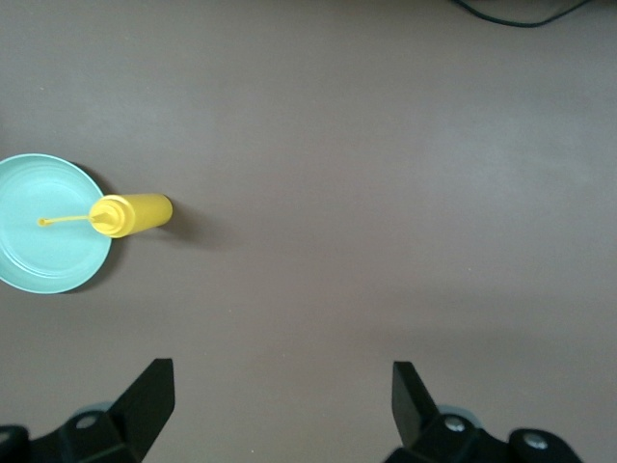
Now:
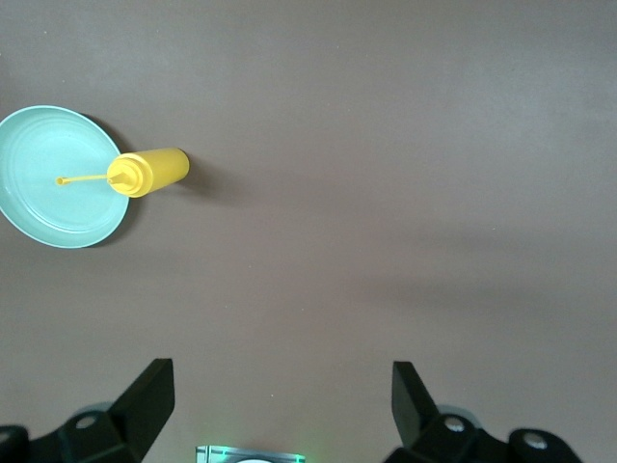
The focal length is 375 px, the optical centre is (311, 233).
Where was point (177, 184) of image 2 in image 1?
[160, 229]
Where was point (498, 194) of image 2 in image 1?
[471, 235]
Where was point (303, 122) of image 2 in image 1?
[282, 170]
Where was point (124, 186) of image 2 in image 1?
[106, 226]
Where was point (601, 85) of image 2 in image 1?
[553, 136]
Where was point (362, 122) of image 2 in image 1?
[338, 169]
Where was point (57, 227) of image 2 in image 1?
[35, 272]
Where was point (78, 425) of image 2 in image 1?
on the gripper
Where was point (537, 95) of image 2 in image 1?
[498, 144]
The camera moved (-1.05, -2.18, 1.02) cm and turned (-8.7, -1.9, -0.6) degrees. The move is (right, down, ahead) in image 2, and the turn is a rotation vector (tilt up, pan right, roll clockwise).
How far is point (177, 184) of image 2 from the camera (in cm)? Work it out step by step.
Match in image 1: (160, 229)
Lens distortion: small
Without the rotation = (160, 229) rotated by (8.7, 1.9, 0.6) degrees = (173, 170)
Parallax in y = 170 - 184 = -14 px
Pixels from centre = 170 - 233 = -63 px
Depth = (focal length · move down - pixels from centre · move ahead) / parallax = (375 · (-2.18) - (-63) · 1.02) / (-14) = (-817.5 - (-64.26)) / (-14) = -753.24 / (-14) = 53.8 cm
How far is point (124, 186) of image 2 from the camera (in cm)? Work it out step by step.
Match in image 1: (106, 226)
Lens distortion: small
Without the rotation = (106, 226) rotated by (8.7, 1.9, 0.6) degrees = (119, 167)
Parallax in y = 167 - 186 = -19 px
Pixels from centre = 167 - 233 = -66 px
Depth = (focal length · move down - pixels from centre · move ahead) / parallax = (375 · (-2.18) - (-66) · 1.02) / (-19) = (-817.5 - (-67.32)) / (-19) = -750.18 / (-19) = 39.5 cm
